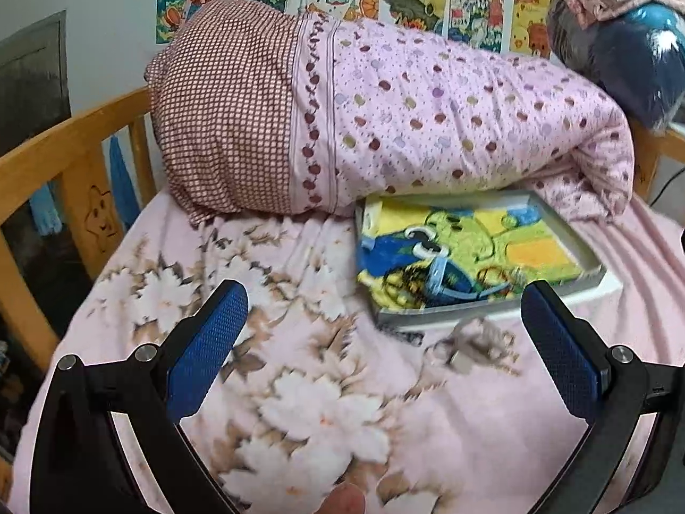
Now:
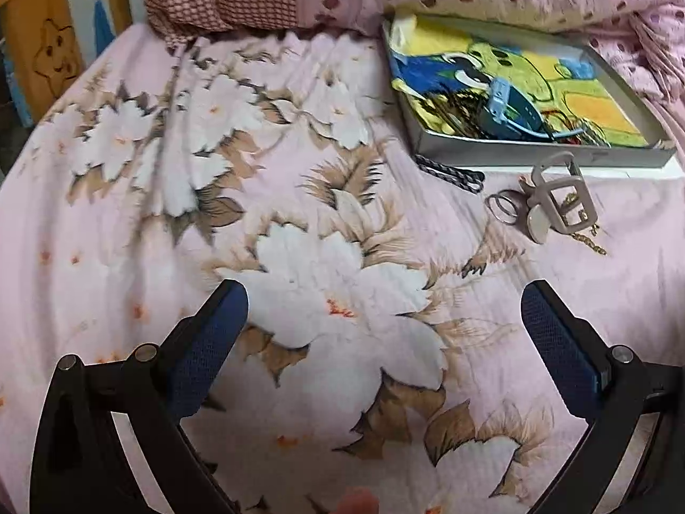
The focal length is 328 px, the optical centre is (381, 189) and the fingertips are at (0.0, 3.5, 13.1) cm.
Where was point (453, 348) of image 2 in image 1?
[395, 441]
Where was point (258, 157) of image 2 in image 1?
[270, 327]
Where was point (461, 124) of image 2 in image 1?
[409, 298]
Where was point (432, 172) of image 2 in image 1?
[387, 335]
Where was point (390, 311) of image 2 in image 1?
[357, 421]
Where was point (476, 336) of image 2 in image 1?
[411, 434]
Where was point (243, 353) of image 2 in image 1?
[269, 442]
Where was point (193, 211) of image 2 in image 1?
[232, 362]
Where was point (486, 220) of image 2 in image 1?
[421, 365]
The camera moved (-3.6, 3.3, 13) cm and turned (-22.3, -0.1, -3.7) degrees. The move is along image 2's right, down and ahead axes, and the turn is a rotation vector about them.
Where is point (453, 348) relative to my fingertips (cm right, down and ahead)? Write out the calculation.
In image 1: (395, 441)
Lens distortion: too large to triangulate
Estimated depth ≈ 15.6 cm
Right of the camera ≈ 3.8 cm
Down from the camera ≈ 8.4 cm
From the fingertips = (right, down, depth) - fingertips = (3.8, 8.4, 15.6) - (0.0, 3.5, 13.1) = (3.8, 4.9, 2.5) cm
Would the fingertips close on that exact spot? no
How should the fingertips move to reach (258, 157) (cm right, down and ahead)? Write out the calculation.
In image 1: (270, 327)
Lens distortion: too large to triangulate
Estimated depth ≈ 23.0 cm
Right of the camera ≈ -9.1 cm
Down from the camera ≈ -2.4 cm
From the fingertips = (right, down, depth) - fingertips = (-9.1, -2.4, 23.0) - (0.0, 3.5, 13.1) = (-9.1, -5.9, 9.9) cm
Would the fingertips close on that exact spot? no
